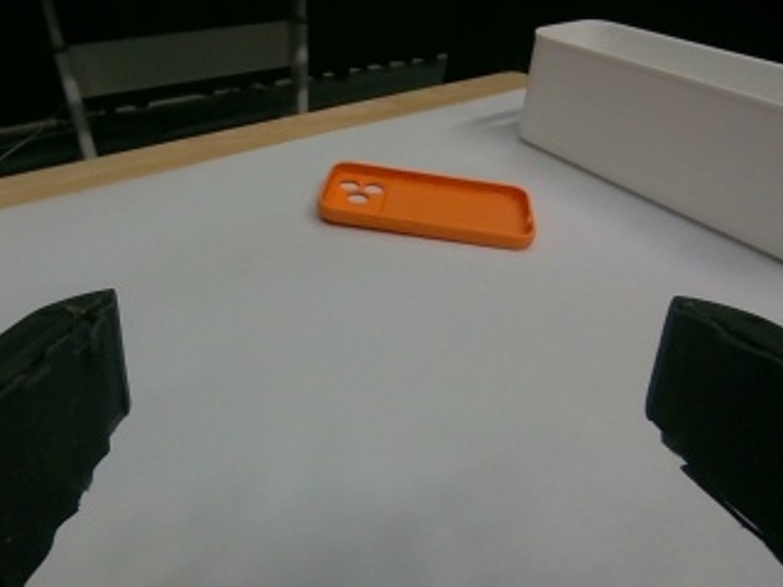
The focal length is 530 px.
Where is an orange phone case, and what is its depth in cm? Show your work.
Pixel: (382, 199)
Opposite edges: (323, 190), (531, 220)
Span in pixels = sqrt((531 - 323)^2 + (220 - 190)^2) = 210 px
Physical span ≈ 15.4 cm
Distance = focal length * physical span / span in pixels = 530 * 15.4 / 210 = 38.9 cm
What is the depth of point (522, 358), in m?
0.280
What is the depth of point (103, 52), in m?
1.509
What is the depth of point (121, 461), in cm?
22.3
